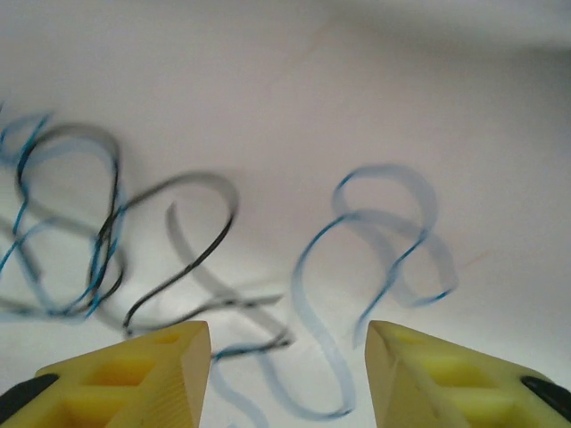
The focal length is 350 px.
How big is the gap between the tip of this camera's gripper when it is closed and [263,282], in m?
0.132

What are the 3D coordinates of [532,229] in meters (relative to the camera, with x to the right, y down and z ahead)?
(0.153, 0.010, 0.213)

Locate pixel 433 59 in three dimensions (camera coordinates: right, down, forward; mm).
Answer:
(85, -88, 198)

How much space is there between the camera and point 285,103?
205 millimetres

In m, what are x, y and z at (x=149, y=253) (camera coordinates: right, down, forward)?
(-0.086, 0.025, 0.224)

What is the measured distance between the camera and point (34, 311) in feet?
0.764

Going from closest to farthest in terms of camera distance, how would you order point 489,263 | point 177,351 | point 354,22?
point 177,351
point 354,22
point 489,263

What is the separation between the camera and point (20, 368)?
24.0 centimetres

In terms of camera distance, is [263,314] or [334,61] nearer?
[334,61]

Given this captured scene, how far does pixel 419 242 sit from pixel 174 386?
0.184m

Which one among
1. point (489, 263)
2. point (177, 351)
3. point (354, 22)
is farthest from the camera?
point (489, 263)

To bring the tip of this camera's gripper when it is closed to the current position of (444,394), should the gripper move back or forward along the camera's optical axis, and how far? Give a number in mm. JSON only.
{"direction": "back", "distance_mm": 34}

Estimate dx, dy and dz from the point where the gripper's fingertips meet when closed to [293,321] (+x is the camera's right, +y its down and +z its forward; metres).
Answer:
(0.005, 0.037, 0.135)

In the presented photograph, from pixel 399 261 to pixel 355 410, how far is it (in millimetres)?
109

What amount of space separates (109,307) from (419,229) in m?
0.207

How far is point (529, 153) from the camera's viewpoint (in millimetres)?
205

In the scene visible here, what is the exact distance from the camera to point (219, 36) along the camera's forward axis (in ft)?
0.653

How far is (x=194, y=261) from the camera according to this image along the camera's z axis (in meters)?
0.224

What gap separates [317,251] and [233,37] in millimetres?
136

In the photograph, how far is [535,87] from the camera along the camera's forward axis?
199mm

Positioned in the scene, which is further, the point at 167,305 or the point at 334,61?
the point at 167,305

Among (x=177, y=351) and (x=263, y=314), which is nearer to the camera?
(x=177, y=351)

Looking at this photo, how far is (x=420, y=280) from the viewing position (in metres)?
0.221

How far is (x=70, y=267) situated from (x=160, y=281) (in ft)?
0.197

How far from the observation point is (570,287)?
21.9 cm

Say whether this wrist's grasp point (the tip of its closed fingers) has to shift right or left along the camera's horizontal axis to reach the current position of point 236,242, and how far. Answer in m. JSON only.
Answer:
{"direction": "left", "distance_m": 0.031}

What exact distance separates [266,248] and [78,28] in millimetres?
169
